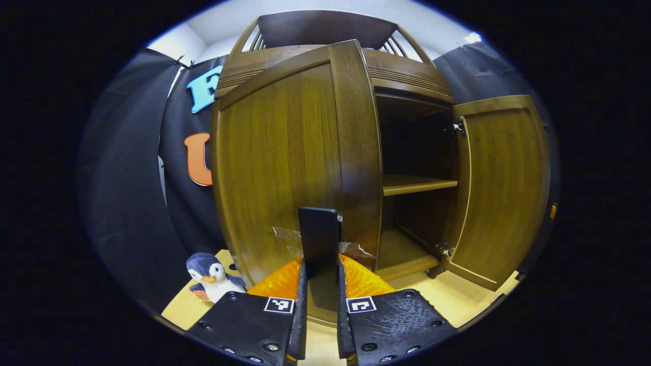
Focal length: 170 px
From where the picture was taken, point (340, 71) is about 128 millimeters away.
Measured from the camera, the farther of point (305, 266) and point (288, 130) is point (288, 130).
Point (295, 269) and point (340, 71) are 209 millimeters apart.
